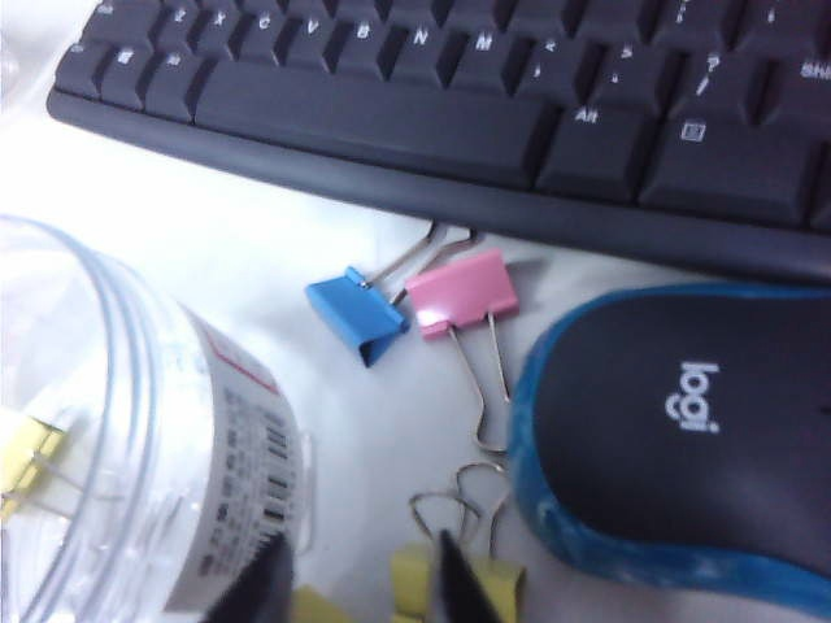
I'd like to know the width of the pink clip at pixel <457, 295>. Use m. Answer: About 0.016 metres across.
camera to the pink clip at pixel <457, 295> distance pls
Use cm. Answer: Its depth is about 14.8 centimetres.
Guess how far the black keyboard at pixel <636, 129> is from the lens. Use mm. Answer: Roughly 136 millimetres from the viewpoint.
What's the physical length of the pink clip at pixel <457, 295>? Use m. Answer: I make the pink clip at pixel <457, 295> about 0.025 metres.
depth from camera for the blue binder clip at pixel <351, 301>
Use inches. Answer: Roughly 6.1 inches from the viewpoint.
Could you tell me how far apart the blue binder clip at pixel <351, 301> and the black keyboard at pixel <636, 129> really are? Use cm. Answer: My estimate is 8.1 centimetres.
